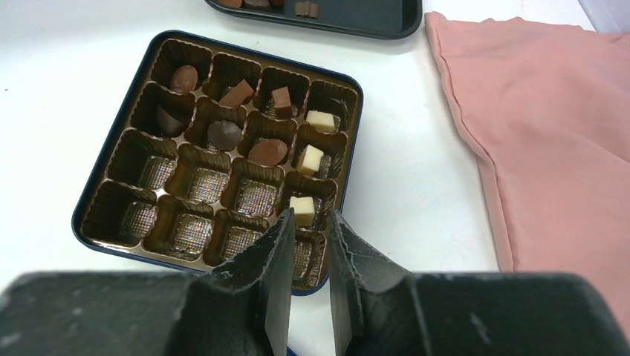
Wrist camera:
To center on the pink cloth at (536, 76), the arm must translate right.
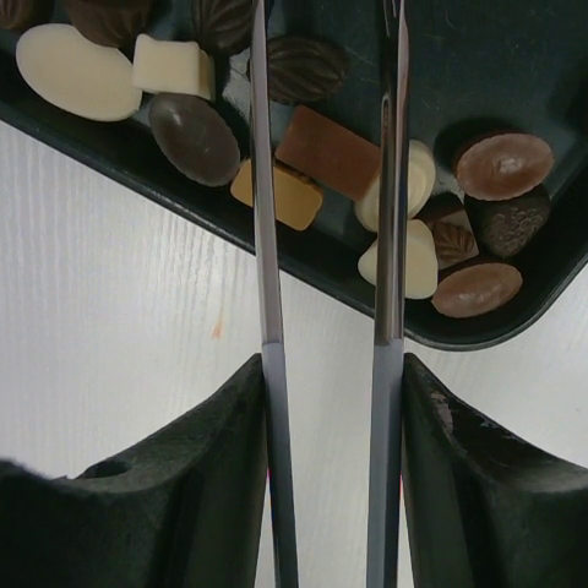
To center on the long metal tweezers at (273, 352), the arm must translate left.
